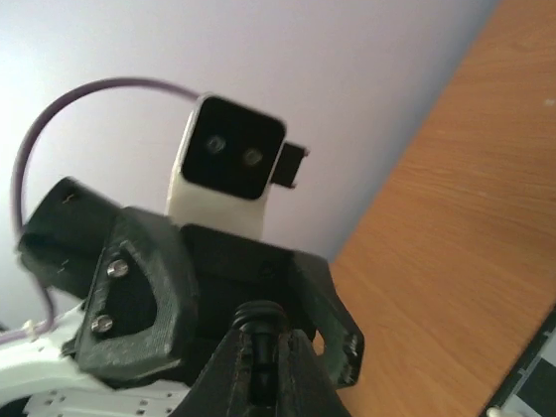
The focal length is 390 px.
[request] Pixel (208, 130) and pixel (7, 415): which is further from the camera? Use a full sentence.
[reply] Of the pair pixel (208, 130) and pixel (7, 415), the one farther out is pixel (7, 415).
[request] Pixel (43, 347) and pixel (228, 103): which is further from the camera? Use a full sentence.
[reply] Of the pair pixel (43, 347) and pixel (228, 103), the one farther out is pixel (43, 347).
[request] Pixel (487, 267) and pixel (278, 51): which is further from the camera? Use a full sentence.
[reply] Of the pair pixel (487, 267) and pixel (278, 51), the one farther out is pixel (278, 51).
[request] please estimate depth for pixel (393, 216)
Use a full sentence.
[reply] Pixel (393, 216) sits 55.6 cm from the camera.
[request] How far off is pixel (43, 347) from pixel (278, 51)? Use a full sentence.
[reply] From pixel (278, 51) to pixel (43, 347) it is 51.4 cm.
